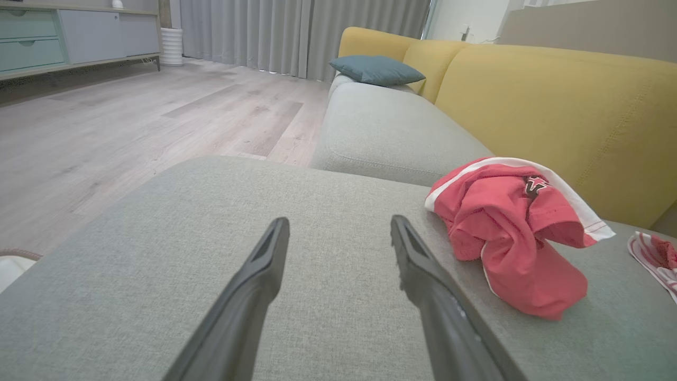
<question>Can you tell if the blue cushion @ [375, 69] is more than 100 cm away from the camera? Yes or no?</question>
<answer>Yes.</answer>
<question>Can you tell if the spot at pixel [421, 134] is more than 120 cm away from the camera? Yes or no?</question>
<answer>No.</answer>
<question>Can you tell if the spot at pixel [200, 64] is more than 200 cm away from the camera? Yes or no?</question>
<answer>Yes.</answer>
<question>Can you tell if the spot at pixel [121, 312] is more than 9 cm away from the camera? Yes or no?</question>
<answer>Yes.</answer>
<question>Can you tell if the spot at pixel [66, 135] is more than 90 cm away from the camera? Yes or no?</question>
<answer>Yes.</answer>
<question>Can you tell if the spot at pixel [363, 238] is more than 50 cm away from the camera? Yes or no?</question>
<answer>No.</answer>
